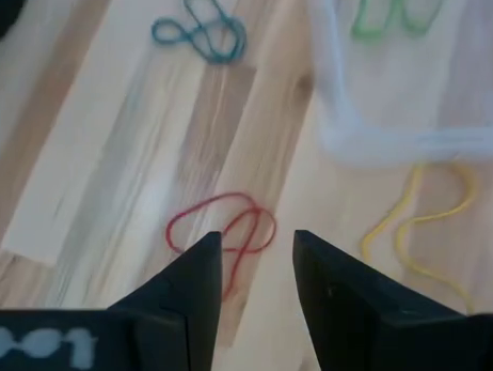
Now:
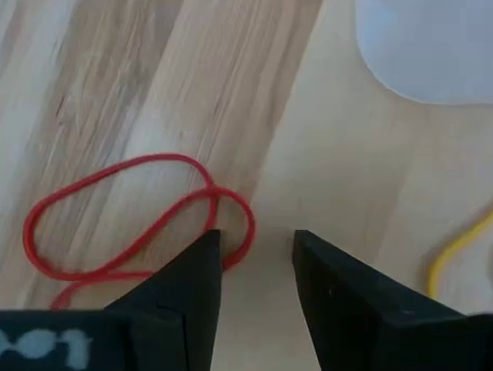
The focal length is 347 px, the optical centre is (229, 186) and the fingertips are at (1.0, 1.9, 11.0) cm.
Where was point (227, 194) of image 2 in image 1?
[263, 210]
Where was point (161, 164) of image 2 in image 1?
[231, 197]
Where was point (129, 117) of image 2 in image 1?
[215, 175]
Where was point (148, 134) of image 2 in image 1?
[225, 183]
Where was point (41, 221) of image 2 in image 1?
[173, 226]
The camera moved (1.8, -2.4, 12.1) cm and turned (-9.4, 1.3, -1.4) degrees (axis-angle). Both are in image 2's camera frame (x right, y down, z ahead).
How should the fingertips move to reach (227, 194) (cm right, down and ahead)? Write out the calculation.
Same point in image 1: (263, 210)
Lens distortion: small
Corrected for the turn = (263, 210) rotated by (9.4, -1.3, 1.4) degrees = (255, 154)
Shift in y = 154 - 194 = -40 px
Pixels from centre = 154 - 186 = -32 px
Depth = (focal length × move down - pixels from centre × move ahead) / shift = (347 × (-2.4) - (-32) × 12.1) / (-40) = (-832.8 - (-387.2)) / (-40) = -445.6 / (-40) = 11.1 cm
Right of the camera = (x - centre x) × depth / focal length = (227 - 229) × 11.1 / 347 = -0.1 cm
Down from the camera = (y - centre y) × depth / focal length = (194 - 186) × 11.1 / 347 = 0.3 cm
From the fingertips = (right, down, depth) - fingertips = (-0.1, 0.3, 11.1) - (1.0, 1.9, 11.0) = (-1.1, -1.6, 0.1) cm
Between the fingers? maybe
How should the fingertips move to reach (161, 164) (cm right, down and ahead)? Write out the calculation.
Same point in image 1: (231, 197)
Lens distortion: small
Corrected for the turn = (231, 197) rotated by (9.4, -1.3, 1.4) degrees = (224, 140)
Shift in x = 224 - 161 = 63 px
Pixels from centre = 224 - 229 = -5 px
Depth = (focal length × move right - pixels from centre × move ahead) / shift = (347 × 1.8 - (-5) × 12.1) / 63 = (624.6 - (-60.5)) / 63 = 685.1 / 63 = 10.9 cm
Right of the camera = (x - centre x) × depth / focal length = (161 - 229) × 10.9 / 347 = -2.1 cm
Down from the camera = (y - centre y) × depth / focal length = (164 - 186) × 10.9 / 347 = -0.7 cm
From the fingertips = (right, down, depth) - fingertips = (-2.1, -0.7, 10.9) - (1.0, 1.9, 11.0) = (-3.1, -2.6, -0.1) cm
Between the fingers? no
